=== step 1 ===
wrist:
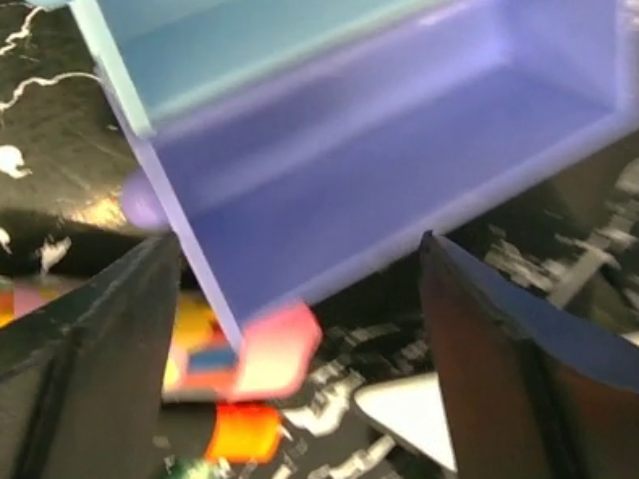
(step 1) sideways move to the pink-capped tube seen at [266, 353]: 1.3 centimeters left.
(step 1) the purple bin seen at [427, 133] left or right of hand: Right.
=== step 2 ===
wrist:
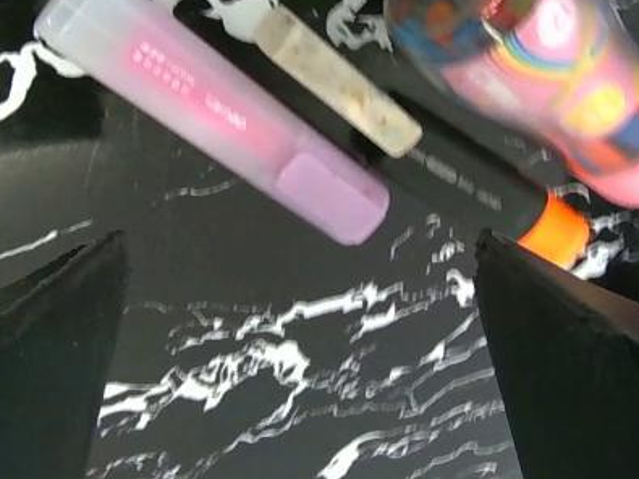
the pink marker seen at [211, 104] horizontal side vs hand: Left.
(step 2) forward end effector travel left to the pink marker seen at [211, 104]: 3.7 centimeters.
